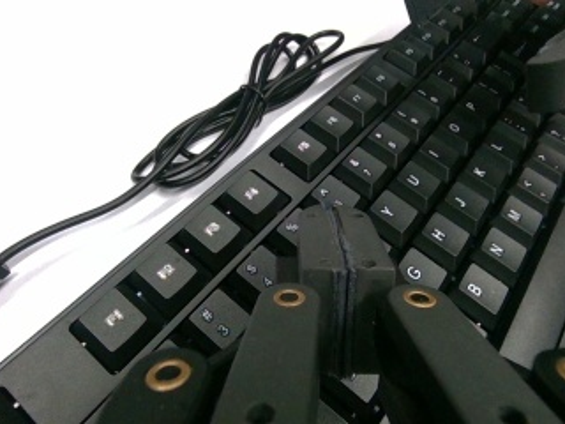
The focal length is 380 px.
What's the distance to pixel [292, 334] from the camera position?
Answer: Close to 6.0 cm.
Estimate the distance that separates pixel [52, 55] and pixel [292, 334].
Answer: Roughly 20.1 cm.
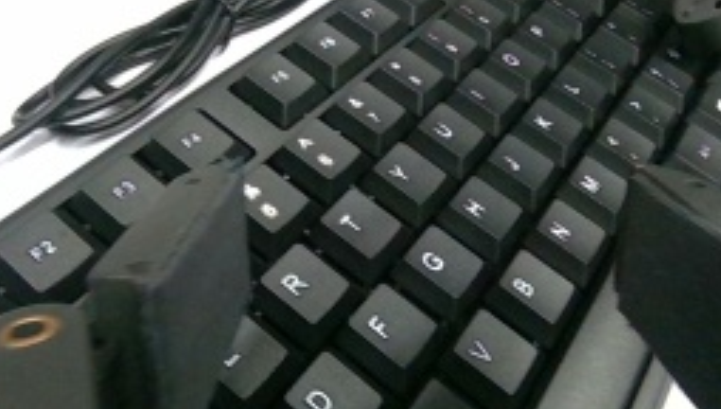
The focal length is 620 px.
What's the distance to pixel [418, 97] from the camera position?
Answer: Close to 16.1 cm.
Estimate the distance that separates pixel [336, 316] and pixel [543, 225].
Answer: Roughly 5.4 cm.
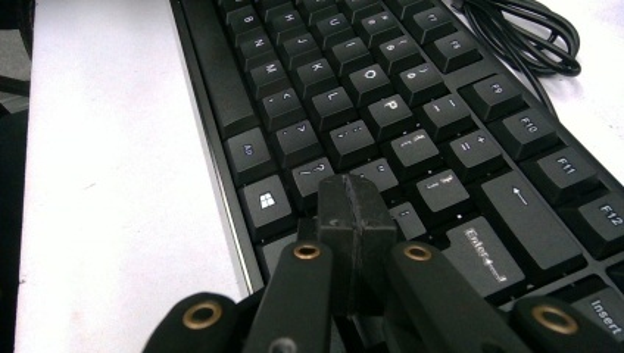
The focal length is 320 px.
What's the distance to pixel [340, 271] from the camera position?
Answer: Close to 7.0 cm.
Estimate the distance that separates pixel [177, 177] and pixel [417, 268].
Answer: Roughly 11.8 cm.
